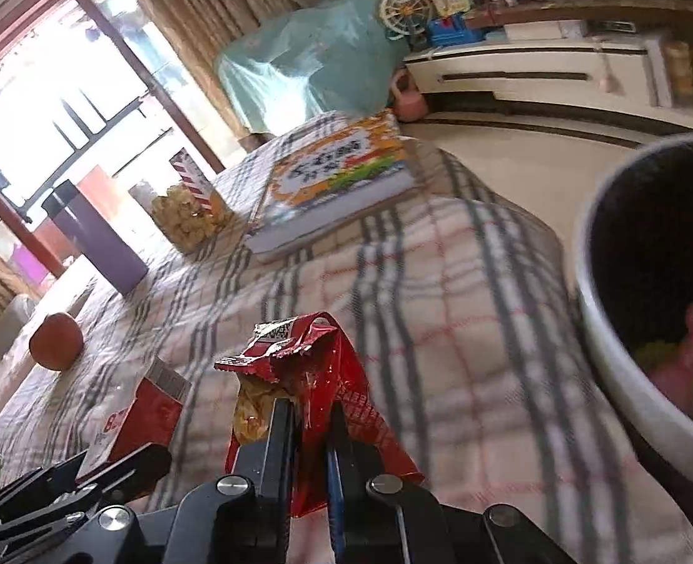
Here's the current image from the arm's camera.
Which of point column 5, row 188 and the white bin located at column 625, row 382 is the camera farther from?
It's point column 5, row 188.
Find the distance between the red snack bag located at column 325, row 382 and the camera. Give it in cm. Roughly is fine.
12cm, roughly.
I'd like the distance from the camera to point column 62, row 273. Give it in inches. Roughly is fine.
Somewhere near 83in.
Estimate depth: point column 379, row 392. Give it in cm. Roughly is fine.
Close to 18cm.
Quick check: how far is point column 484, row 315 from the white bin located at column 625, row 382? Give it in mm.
About 72mm apart.
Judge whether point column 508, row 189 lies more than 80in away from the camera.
no
